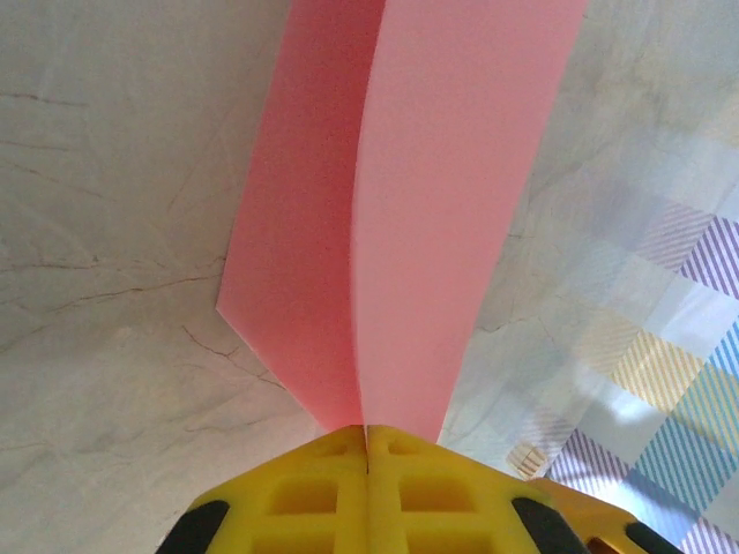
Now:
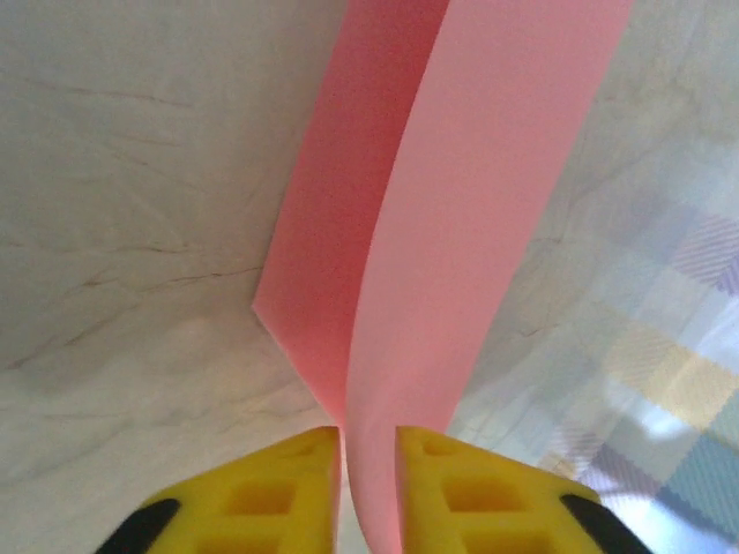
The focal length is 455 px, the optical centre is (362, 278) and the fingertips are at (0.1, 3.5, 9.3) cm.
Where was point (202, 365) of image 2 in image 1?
[130, 385]
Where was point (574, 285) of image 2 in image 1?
[538, 279]
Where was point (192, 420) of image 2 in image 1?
[122, 444]
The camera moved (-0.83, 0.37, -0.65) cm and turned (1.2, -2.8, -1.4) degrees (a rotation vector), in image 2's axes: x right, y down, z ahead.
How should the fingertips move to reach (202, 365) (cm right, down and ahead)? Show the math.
Same point in image 1: (130, 385)
Lens distortion: small
Corrected for the turn = (130, 385) rotated by (-1.2, 2.8, 1.4) degrees = (154, 387)
Parallax in x = 154 - 202 = -48 px
Pixels from centre = 154 - 362 = -208 px
Depth = (focal length × move right - pixels from centre × move ahead) / parallax = (455 × (-0.83) - (-208) × (-0.65)) / (-48) = (-377.65 - 135.2) / (-48) = -512.85 / (-48) = 10.7 cm
Right of the camera = (x - centre x) × depth / focal length = (202 - 362) × 10.7 / 455 = -3.8 cm
Down from the camera = (y - centre y) × depth / focal length = (365 - 278) × 10.7 / 455 = 2.0 cm
From the fingertips = (right, down, depth) - fingertips = (-3.8, 2.0, 10.7) - (0.1, 3.5, 9.3) = (-3.9, -1.5, 1.4) cm
Between the fingers? no
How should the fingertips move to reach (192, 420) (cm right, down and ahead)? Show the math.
Same point in image 1: (122, 444)
Lens distortion: small
Corrected for the turn = (122, 444) rotated by (-1.2, 2.8, 1.4) degrees = (144, 445)
Parallax in x = 144 - 192 = -48 px
Pixels from centre = 144 - 362 = -218 px
Depth = (focal length × move right - pixels from centre × move ahead) / parallax = (455 × (-0.83) - (-218) × (-0.65)) / (-48) = (-377.65 - 141.7) / (-48) = -519.35 / (-48) = 10.8 cm
Right of the camera = (x - centre x) × depth / focal length = (192 - 362) × 10.8 / 455 = -4.0 cm
Down from the camera = (y - centre y) × depth / focal length = (420 - 278) × 10.8 / 455 = 3.4 cm
From the fingertips = (right, down, depth) - fingertips = (-4.0, 3.4, 10.8) - (0.1, 3.5, 9.3) = (-4.1, -0.1, 1.5) cm
Between the fingers? maybe
